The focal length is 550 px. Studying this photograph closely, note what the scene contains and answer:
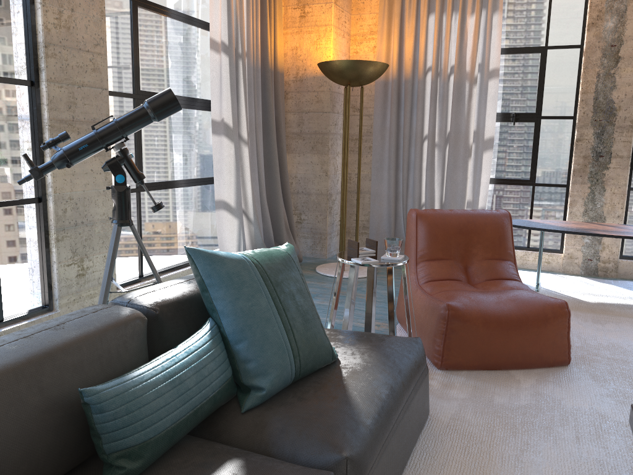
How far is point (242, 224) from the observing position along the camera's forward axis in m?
4.50

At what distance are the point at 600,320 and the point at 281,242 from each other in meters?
2.61

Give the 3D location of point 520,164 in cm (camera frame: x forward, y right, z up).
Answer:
(526, 196, 70)

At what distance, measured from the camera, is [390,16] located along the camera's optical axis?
5.32 m

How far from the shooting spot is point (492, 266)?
3.35 meters

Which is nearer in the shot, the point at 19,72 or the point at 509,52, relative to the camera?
the point at 19,72

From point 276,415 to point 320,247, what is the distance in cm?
401

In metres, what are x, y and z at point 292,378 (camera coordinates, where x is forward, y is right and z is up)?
(1.70, -0.07, -0.44)

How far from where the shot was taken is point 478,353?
2828 mm

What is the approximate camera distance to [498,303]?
9.56ft

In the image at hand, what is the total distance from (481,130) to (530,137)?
1.65 ft

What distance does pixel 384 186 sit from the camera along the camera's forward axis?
218 inches

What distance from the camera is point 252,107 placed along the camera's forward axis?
4.57m

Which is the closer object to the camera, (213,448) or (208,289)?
(213,448)

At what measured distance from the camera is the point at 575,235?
16.7 feet

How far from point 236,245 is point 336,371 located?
110 inches

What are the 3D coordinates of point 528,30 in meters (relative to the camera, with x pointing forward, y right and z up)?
(5.06, 1.96, 1.91)

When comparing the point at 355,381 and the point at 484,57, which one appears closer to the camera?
the point at 355,381

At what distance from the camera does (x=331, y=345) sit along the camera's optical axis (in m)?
1.92

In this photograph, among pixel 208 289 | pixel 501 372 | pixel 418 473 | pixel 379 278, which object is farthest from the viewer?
pixel 379 278

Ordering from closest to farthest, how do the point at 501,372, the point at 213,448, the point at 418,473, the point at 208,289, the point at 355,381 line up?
the point at 213,448 → the point at 208,289 → the point at 355,381 → the point at 418,473 → the point at 501,372

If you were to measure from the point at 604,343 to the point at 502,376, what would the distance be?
3.11 ft

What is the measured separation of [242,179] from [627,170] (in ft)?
11.1
